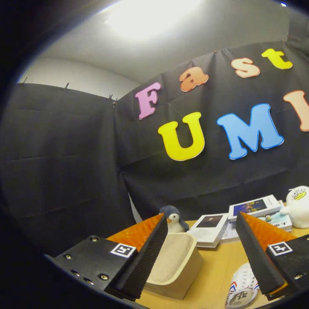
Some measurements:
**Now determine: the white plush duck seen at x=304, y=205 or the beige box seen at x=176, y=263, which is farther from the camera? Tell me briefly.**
That would be the beige box.

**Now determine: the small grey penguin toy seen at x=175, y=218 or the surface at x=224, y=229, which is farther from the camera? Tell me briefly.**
That would be the small grey penguin toy seen at x=175, y=218.

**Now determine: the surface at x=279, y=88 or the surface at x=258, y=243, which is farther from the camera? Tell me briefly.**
That would be the surface at x=279, y=88.

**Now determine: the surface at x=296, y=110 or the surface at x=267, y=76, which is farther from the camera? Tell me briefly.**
That would be the surface at x=267, y=76.

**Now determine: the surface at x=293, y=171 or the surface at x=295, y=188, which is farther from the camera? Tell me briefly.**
That would be the surface at x=293, y=171.

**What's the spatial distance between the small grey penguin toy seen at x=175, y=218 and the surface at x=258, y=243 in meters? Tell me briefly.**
About 0.595m.

